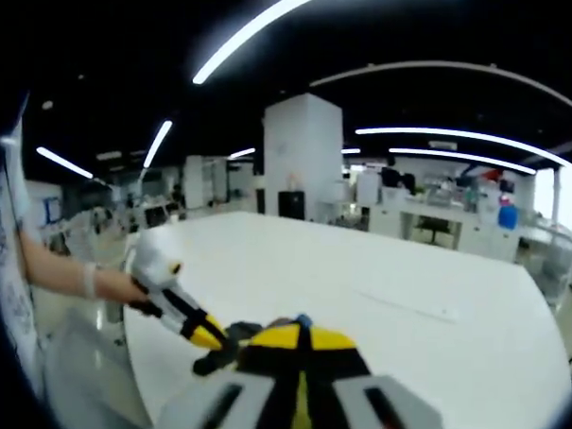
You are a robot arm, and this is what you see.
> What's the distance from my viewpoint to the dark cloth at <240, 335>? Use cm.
32.5
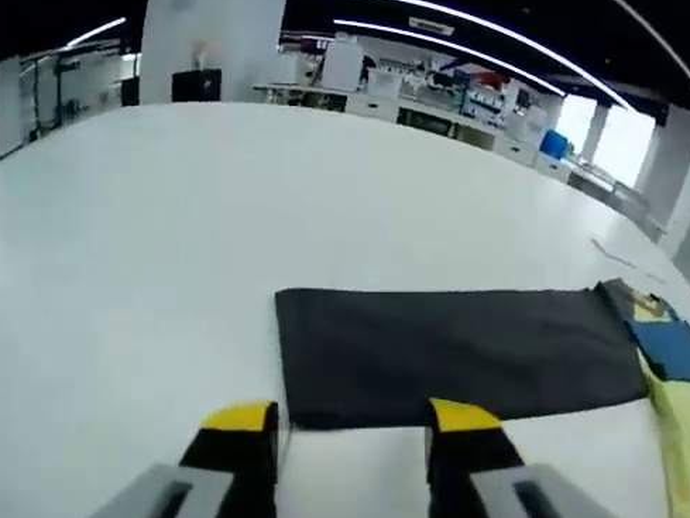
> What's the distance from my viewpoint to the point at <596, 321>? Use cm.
20.9
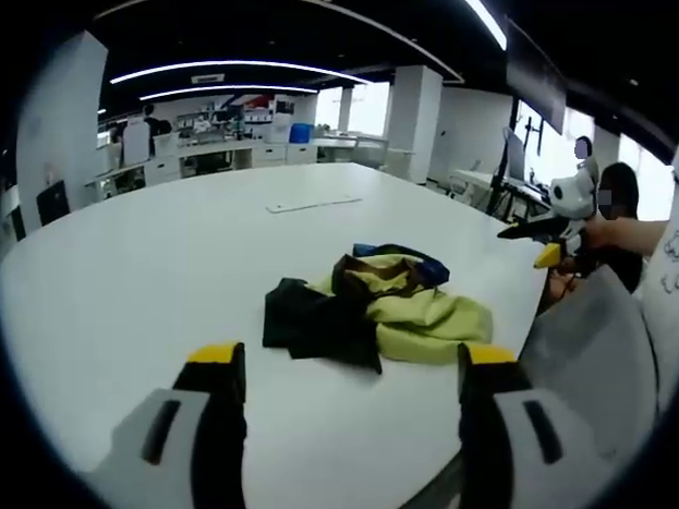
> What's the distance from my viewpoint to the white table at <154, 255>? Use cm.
34.7
